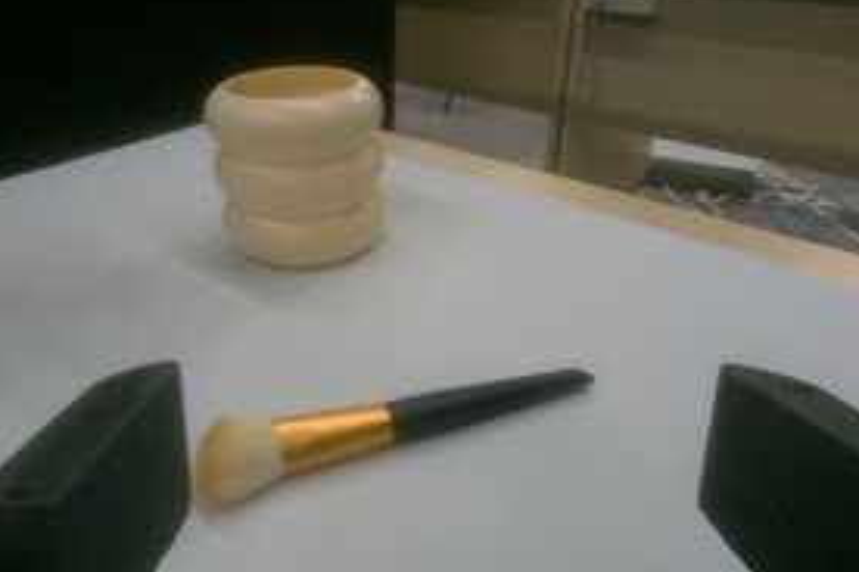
Rotate this image 180 degrees: would the cup then appear lower than the gold ferrule? Yes.
Which of the gold ferrule or the cup would a compact lightbox less easily hold for photographing? The cup.
Scanned at equal distance, which of the cup or the gold ferrule would fill more pixels of a time-of-flight sensor's image? The cup.
After a vertical flip of this frame, where would the cup appear: left or right? Left.
A scan reads the image's pixels row by row starting from the bottom. Which does it reach first, the gold ferrule or the cup? The gold ferrule.
